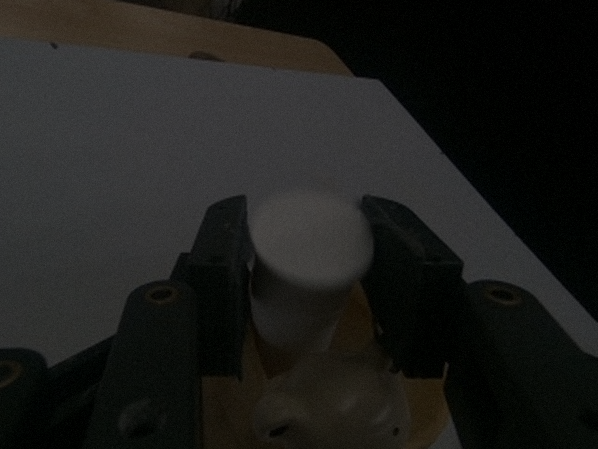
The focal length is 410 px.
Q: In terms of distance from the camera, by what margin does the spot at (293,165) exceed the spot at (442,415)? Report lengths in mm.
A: 197
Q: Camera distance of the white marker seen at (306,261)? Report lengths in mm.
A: 89
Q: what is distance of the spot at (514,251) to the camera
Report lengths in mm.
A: 440
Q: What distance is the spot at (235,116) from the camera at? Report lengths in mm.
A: 302
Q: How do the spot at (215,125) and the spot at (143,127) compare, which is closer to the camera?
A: spot at (143,127)
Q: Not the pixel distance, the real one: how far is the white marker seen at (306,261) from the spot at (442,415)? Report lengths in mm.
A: 59
